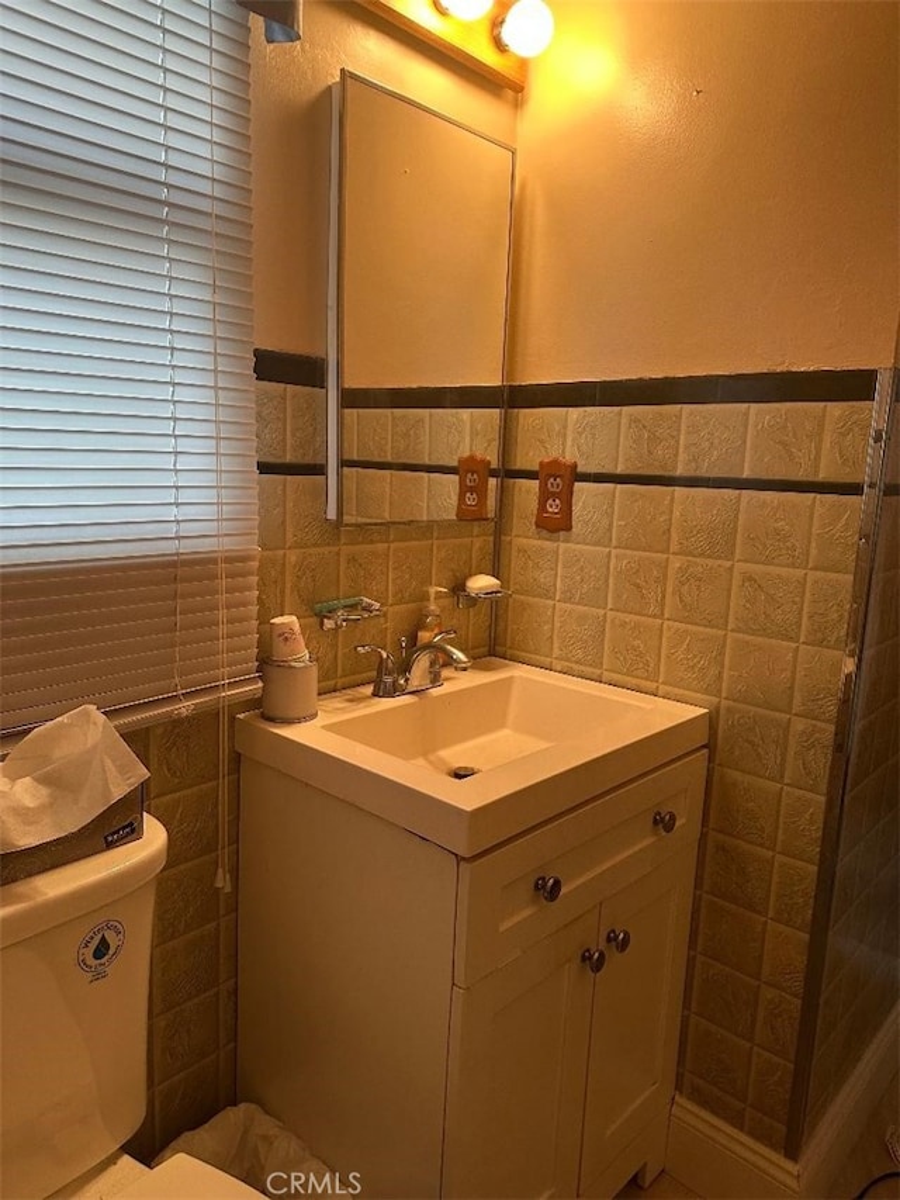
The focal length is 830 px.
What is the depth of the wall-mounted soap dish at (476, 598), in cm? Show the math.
Opposite edges: (455, 597), (510, 597)
True size ≈ 11.5 cm
Size in the image = 510 - 455 = 55 px
Distance from the camera = focal length × true size / size in the image = 830 × 11.5 / 55 = 173.5 cm
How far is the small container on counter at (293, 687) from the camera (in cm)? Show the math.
Opposite edges: (289, 661), (289, 724)
True size ≈ 10.2 cm
Size in the image = 724 - 661 = 63 px
Distance from the camera = focal length × true size / size in the image = 830 × 10.2 / 63 = 134.4 cm
